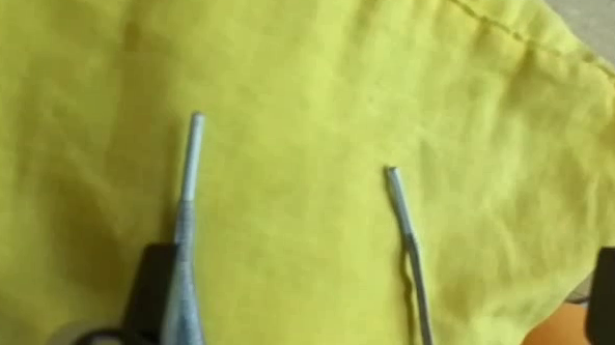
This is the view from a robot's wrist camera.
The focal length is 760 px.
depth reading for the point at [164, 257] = 5.7 inches
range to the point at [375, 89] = 8.4 inches
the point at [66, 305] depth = 7.0 inches
